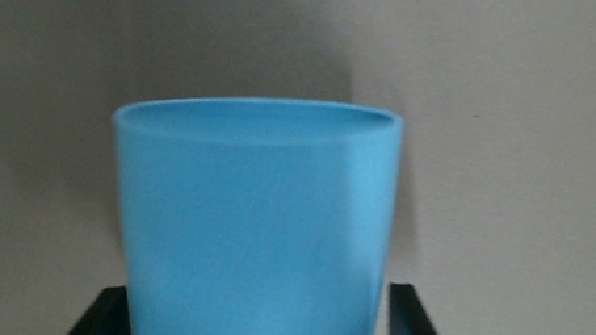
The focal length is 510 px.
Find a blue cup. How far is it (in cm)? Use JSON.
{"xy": [259, 200], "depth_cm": 11.9}
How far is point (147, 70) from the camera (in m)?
0.184
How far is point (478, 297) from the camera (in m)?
0.185
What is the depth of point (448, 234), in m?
0.185
